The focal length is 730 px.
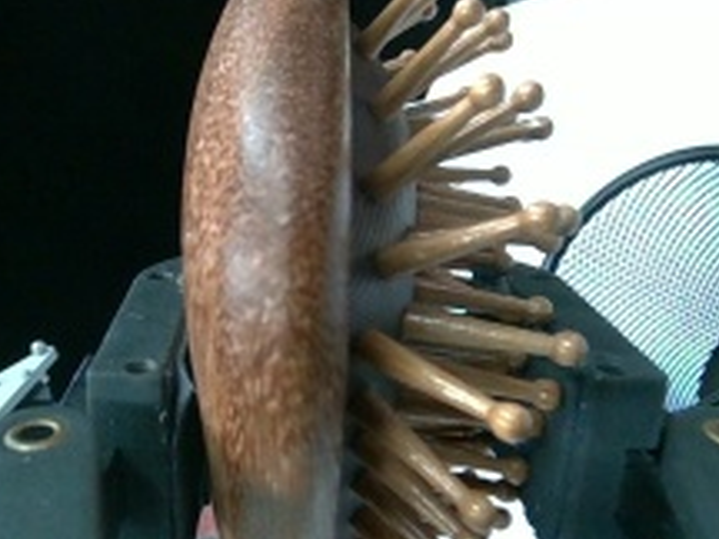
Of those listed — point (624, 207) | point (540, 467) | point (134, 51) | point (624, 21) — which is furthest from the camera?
point (134, 51)

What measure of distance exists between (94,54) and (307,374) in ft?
4.007

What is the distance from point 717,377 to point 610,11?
28.9cm

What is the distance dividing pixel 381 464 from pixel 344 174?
35 millimetres

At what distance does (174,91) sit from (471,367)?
1.249 meters

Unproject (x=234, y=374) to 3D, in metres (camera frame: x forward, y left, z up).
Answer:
(0.068, 0.012, -0.010)

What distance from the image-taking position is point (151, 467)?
7.6 cm

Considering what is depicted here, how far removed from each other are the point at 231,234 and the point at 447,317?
33mm

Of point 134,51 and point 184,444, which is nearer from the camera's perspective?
point 184,444

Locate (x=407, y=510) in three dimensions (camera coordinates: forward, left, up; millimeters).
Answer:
(86, -5, -28)

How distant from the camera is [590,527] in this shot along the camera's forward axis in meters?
0.083

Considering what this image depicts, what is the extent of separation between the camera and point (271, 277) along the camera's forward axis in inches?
2.56

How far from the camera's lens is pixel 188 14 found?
1.239 meters

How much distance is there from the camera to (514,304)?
0.094 meters

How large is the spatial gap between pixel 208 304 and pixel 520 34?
53.9cm

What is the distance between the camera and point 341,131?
0.225ft

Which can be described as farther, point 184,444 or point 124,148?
point 124,148

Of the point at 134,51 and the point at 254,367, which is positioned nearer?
the point at 254,367

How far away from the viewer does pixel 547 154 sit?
0.440m

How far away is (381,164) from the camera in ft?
0.270

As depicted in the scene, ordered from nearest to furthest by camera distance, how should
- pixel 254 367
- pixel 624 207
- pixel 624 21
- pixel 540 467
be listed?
pixel 254 367 < pixel 540 467 < pixel 624 207 < pixel 624 21

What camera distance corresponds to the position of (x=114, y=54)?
3.840ft

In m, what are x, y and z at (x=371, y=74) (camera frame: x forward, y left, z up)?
(0.086, -0.001, 0.023)
